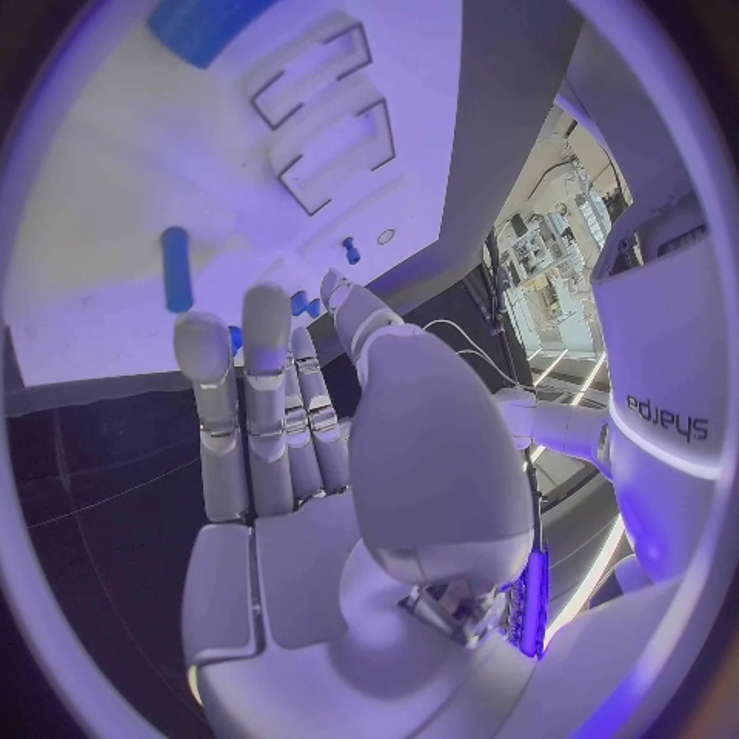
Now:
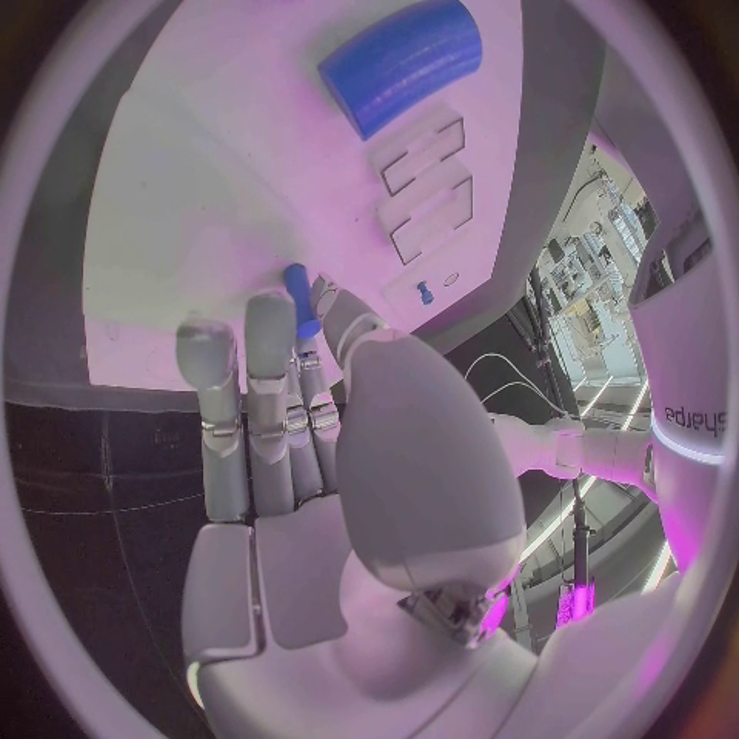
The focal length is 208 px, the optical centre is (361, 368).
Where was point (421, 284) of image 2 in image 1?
[346, 240]
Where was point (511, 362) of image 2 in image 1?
[462, 329]
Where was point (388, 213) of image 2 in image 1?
[280, 154]
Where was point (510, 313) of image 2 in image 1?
[465, 280]
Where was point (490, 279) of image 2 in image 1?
[438, 240]
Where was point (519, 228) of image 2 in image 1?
[469, 185]
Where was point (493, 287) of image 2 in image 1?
[443, 249]
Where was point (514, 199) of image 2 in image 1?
[461, 147]
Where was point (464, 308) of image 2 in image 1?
[409, 271]
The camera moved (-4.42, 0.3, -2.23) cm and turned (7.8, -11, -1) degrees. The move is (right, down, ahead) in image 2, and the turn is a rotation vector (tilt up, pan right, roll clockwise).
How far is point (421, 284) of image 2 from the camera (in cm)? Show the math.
Match in image 1: (346, 240)
Lens distortion: too large to triangulate
Estimated depth ≈ 22.2 cm
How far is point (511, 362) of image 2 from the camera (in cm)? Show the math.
Match in image 1: (462, 329)
Lens distortion: too large to triangulate
Estimated depth ≈ 63.1 cm
